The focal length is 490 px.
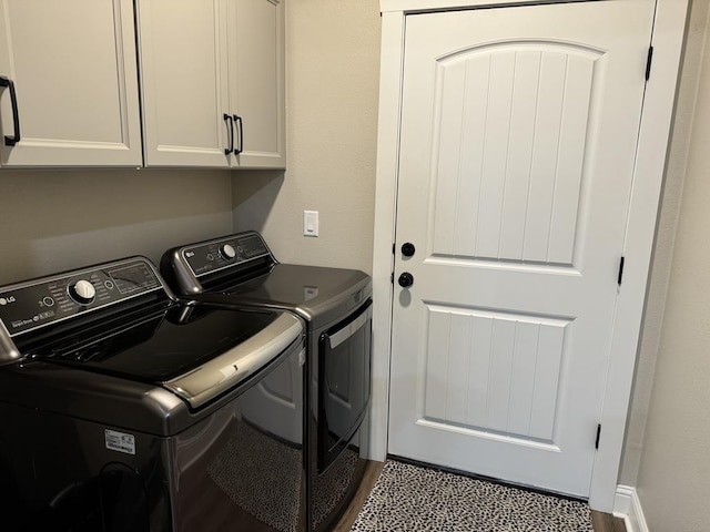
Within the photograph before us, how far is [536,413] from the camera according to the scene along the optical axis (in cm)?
214

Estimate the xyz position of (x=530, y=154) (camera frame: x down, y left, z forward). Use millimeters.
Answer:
(-445, -701, 1953)

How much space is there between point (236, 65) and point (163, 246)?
2.58 ft

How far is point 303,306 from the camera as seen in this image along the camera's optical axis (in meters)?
1.66

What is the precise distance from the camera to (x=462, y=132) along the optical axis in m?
2.02

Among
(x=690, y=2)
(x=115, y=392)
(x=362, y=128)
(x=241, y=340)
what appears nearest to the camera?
(x=115, y=392)

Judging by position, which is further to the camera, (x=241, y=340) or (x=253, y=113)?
(x=253, y=113)

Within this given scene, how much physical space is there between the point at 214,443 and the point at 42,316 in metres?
0.60

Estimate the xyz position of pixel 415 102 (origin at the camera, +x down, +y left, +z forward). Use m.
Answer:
(-0.69, -0.25, 2.05)

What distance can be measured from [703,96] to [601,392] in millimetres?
1170

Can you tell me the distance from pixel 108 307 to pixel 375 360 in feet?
3.99

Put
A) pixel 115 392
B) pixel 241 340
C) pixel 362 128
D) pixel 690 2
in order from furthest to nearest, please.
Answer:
pixel 362 128 → pixel 690 2 → pixel 241 340 → pixel 115 392

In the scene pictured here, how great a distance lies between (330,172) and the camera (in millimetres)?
2256

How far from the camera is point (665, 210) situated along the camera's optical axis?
1.85 meters

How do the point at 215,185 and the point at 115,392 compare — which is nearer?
the point at 115,392

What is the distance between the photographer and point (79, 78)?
1230 mm

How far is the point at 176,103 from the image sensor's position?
1.56 meters

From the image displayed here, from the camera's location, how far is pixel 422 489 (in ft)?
7.19

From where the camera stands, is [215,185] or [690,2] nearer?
[690,2]

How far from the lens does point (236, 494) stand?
128 cm

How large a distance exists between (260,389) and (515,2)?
5.49 feet

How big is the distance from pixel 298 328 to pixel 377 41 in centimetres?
130

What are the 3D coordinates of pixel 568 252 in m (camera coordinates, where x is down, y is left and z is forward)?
(-0.06, -0.86, 1.97)
